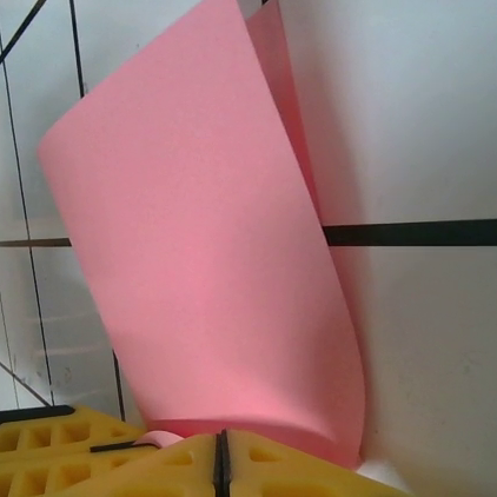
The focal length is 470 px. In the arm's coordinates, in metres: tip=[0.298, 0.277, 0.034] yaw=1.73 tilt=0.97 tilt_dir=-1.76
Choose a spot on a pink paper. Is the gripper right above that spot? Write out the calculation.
Pink paper: pixel (172, 169)
Going straight down, the gripper lands at: (298, 425)
Gap right in the picture: about -0.029 m
Gap up in the picture: about 0.058 m
Picture right, in the arm's axes = (cos(yaw), sin(yaw)) = (cos(1.73), sin(1.73)) = (-0.159, 0.987)
Picture up, in the arm's axes = (-sin(yaw), cos(yaw)) = (-0.987, -0.159)
Move = gap right * picture right + gap up * picture up = -0.029 * (-0.159, 0.987) + 0.058 * (-0.987, -0.159) = (-0.053, -0.038) m
Goal = tip + move = (0.298, 0.277) + (-0.053, -0.038) = (0.245, 0.239) m
Distance to move = sqrt((-0.053)^2 + (-0.038)^2) = 0.065 m
Lined up (within 0.02 m)? 0.065 >= 0.02, so no
